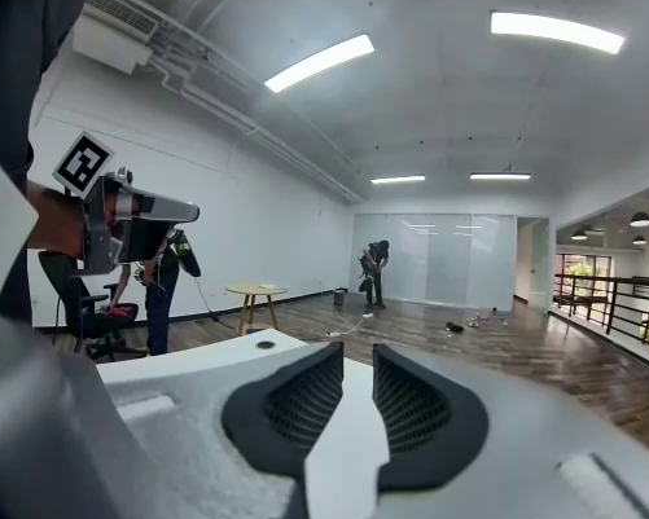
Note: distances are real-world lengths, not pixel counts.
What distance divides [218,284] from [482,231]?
16.599 ft

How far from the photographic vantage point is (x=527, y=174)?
214.5 centimetres

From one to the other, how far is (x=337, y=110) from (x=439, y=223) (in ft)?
10.537

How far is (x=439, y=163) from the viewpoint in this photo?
3710 millimetres

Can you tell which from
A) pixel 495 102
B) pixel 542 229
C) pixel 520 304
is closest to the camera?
pixel 495 102

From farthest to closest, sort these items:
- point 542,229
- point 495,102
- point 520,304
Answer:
point 520,304
point 542,229
point 495,102

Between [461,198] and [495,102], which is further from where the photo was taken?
[461,198]

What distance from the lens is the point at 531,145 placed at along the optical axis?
2.129 m

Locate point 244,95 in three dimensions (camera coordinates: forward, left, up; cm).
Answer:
(219.9, 118.5, 220.9)

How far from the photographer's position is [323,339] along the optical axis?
225.5 centimetres

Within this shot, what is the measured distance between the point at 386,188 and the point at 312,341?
4141 millimetres

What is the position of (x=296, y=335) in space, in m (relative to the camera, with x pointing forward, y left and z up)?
(2.321, 0.356, -0.914)

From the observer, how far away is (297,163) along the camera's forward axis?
318.0 centimetres

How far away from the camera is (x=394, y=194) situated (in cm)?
462.2

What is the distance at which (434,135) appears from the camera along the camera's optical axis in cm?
296.9

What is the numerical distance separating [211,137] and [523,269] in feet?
22.951

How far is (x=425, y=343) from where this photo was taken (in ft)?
6.825

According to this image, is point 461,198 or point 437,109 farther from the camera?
point 461,198

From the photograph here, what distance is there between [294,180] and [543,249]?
18.236 feet

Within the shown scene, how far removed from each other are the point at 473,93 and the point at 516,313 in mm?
4126

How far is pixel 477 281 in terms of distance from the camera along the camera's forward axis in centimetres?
349.1

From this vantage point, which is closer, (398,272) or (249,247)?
(249,247)

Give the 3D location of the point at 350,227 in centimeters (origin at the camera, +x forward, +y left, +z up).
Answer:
(526.9, -69.1, 88.0)
